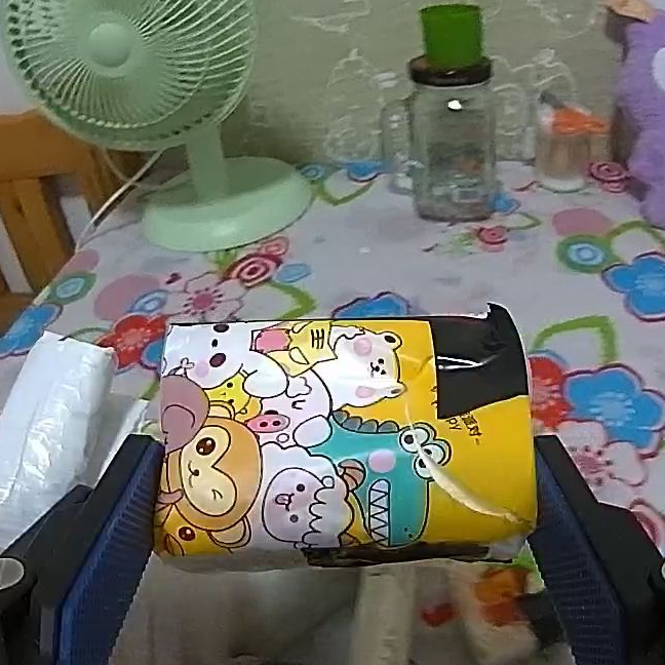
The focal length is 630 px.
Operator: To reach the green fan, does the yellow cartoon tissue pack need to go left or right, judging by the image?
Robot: left
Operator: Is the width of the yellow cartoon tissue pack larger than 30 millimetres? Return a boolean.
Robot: true
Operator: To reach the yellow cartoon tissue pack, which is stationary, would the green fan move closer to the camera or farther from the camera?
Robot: closer
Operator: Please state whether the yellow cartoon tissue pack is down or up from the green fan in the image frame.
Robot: down
